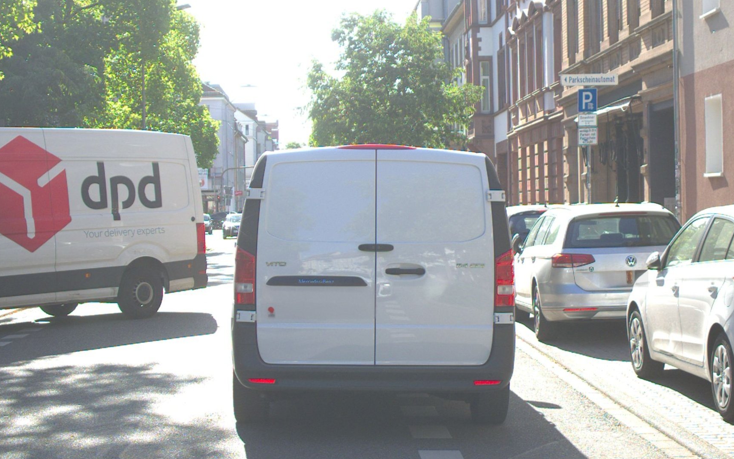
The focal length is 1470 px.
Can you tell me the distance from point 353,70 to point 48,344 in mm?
34030

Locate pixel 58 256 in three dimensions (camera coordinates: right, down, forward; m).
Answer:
(-3.88, 0.34, 18.44)

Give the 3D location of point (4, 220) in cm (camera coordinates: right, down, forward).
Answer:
(-442, -10, 1791)

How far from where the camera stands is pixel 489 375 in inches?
360

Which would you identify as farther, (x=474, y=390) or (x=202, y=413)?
(x=202, y=413)

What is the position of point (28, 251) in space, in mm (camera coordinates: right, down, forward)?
(-4175, 274, 18076)

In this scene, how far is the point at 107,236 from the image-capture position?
1904cm

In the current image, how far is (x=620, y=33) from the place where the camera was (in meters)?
35.7

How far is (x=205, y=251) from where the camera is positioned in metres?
20.4

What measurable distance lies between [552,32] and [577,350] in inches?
1259

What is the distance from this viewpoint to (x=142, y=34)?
53.7 meters

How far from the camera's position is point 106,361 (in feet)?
47.8

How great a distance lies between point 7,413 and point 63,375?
256cm

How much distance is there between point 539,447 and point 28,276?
401 inches

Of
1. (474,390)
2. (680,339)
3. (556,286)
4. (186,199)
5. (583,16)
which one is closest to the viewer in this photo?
(474,390)

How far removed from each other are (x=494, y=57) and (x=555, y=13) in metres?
14.1

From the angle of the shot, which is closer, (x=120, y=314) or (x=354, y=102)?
(x=120, y=314)

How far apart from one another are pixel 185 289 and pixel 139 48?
29322 millimetres

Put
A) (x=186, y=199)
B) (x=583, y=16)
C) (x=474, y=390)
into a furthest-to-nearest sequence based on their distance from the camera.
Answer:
(x=583, y=16)
(x=186, y=199)
(x=474, y=390)

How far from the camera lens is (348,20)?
48548 millimetres

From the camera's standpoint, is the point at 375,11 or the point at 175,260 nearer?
the point at 175,260

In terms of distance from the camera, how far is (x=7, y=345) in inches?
661

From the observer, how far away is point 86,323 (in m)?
19.6
